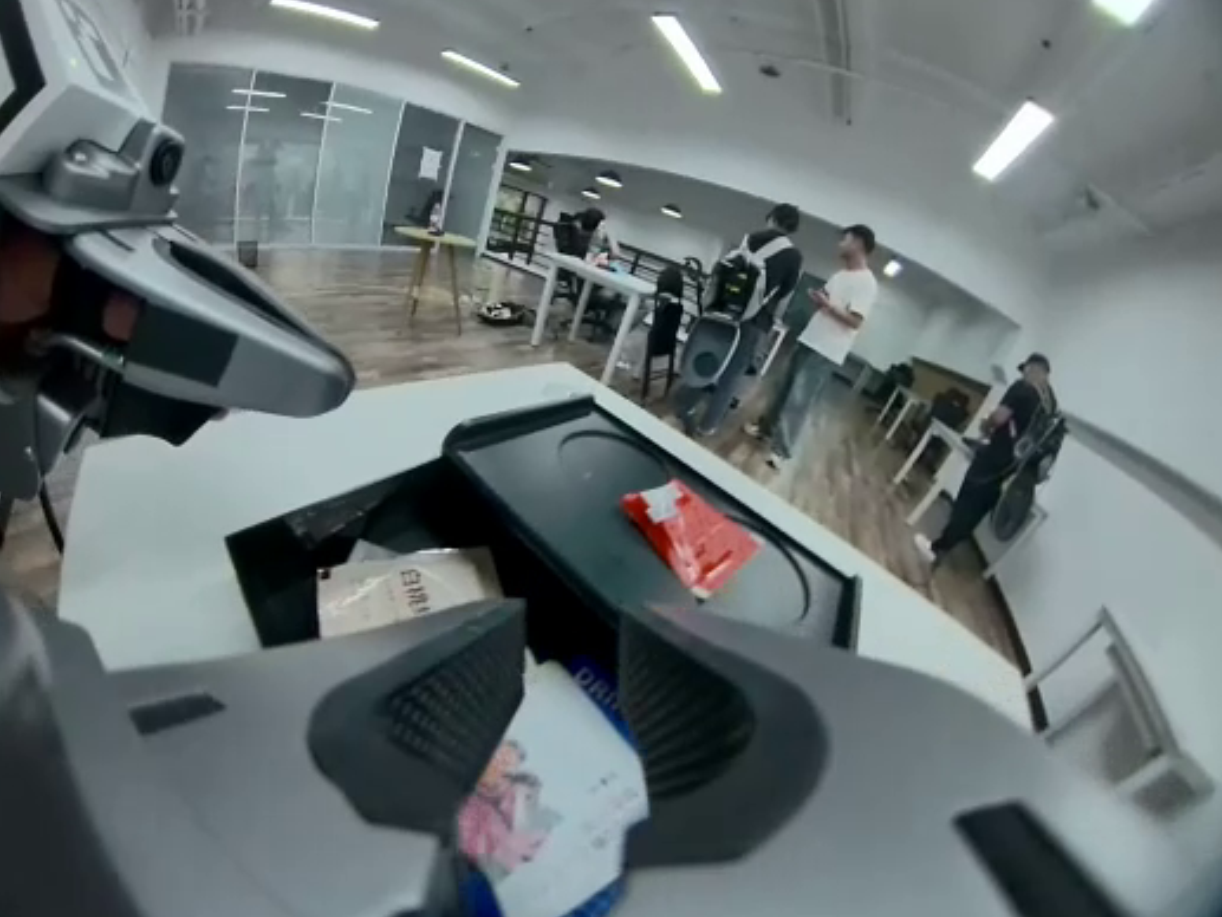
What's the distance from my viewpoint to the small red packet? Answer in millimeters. 180 millimeters
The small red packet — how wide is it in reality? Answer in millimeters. 63 millimeters
